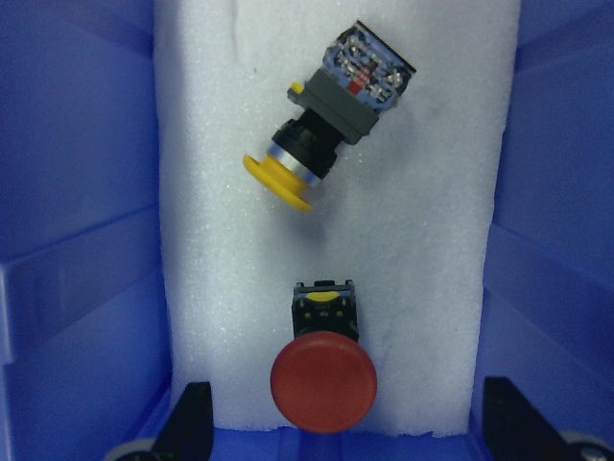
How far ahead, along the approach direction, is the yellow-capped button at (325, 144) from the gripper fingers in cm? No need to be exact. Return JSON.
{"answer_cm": 4}

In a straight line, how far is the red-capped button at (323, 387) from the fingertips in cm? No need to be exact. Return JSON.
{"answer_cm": 1}

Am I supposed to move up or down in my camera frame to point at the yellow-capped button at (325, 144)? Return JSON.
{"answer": "up"}

